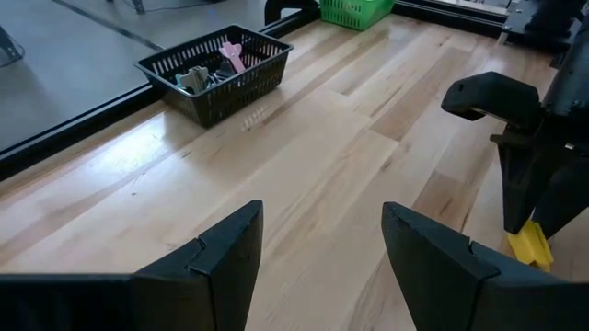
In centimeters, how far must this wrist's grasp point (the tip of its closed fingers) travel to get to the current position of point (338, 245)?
13.6

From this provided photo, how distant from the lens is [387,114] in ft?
1.187

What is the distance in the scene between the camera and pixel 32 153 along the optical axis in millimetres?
292

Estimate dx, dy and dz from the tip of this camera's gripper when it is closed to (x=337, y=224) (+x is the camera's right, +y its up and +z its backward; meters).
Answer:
(0.024, -0.028, -0.141)

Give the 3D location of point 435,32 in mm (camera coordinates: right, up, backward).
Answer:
(254, 248, -541)

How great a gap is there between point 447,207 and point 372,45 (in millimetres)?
336

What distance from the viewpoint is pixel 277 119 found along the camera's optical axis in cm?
35.1

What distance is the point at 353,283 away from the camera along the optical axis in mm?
215

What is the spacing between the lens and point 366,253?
232mm

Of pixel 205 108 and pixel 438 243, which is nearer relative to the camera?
pixel 438 243

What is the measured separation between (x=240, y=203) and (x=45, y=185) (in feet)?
0.608

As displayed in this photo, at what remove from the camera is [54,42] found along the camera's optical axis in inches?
95.25

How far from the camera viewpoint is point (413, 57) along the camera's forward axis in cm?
47.1

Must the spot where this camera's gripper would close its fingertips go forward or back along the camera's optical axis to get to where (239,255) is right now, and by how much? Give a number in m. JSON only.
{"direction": "back", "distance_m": 0.032}

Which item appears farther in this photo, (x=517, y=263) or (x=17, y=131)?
(x=17, y=131)

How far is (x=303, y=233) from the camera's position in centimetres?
24.4

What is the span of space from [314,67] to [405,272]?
1.301 ft

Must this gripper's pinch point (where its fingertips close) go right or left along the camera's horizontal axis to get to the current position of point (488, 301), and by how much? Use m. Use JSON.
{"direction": "right", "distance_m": 0.026}

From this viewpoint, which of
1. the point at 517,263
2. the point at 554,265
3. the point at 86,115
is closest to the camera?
the point at 517,263

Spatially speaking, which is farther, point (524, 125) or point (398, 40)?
point (398, 40)

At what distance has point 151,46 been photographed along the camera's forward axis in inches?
95.10

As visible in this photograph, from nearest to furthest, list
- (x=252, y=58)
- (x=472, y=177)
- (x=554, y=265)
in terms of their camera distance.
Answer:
(x=554, y=265), (x=472, y=177), (x=252, y=58)

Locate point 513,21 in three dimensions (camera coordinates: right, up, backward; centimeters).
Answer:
(37.8, 25.5, -51.3)

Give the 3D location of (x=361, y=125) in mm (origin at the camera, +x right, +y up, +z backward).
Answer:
(75, 49, -345)

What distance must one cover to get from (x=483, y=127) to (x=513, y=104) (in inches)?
6.50

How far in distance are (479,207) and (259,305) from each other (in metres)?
0.208

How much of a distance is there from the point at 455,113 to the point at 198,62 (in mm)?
310
